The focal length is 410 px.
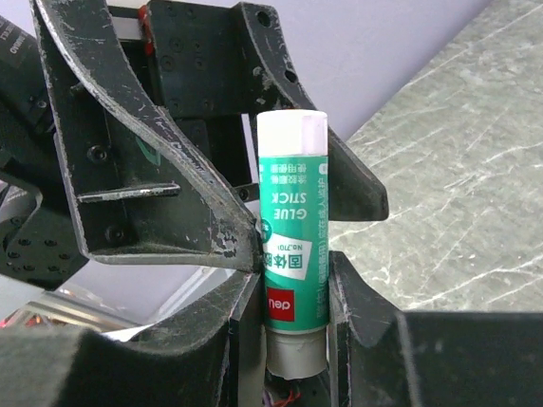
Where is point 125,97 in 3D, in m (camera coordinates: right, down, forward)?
(-0.046, -0.034, 0.136)

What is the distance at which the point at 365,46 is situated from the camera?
0.631 m

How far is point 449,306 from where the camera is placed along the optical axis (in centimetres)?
42.7

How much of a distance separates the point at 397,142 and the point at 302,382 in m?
0.361

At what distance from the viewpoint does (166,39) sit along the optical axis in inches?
7.01

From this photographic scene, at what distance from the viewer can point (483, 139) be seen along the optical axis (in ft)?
1.653

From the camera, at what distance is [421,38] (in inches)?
25.56

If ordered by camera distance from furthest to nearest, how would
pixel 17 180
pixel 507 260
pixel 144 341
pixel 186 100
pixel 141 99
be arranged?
pixel 507 260
pixel 17 180
pixel 186 100
pixel 141 99
pixel 144 341

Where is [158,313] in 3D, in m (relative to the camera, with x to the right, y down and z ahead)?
(-0.208, 0.205, 0.792)

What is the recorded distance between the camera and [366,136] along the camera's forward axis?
0.655 m

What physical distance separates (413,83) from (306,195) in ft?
2.002

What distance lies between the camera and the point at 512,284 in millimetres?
394

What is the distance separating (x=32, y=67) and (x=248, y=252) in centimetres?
16.5

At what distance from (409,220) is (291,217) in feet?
1.450

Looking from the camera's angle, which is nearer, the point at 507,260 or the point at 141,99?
the point at 141,99

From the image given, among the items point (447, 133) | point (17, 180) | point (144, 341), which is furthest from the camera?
point (447, 133)

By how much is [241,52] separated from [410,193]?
1.328 ft

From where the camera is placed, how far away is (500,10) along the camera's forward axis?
23.59 inches

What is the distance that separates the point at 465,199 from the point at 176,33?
411 mm

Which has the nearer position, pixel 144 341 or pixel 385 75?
pixel 144 341

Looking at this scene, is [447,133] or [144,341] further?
[447,133]

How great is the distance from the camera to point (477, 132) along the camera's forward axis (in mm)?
515

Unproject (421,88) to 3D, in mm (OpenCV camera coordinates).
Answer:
(238, -182, 629)
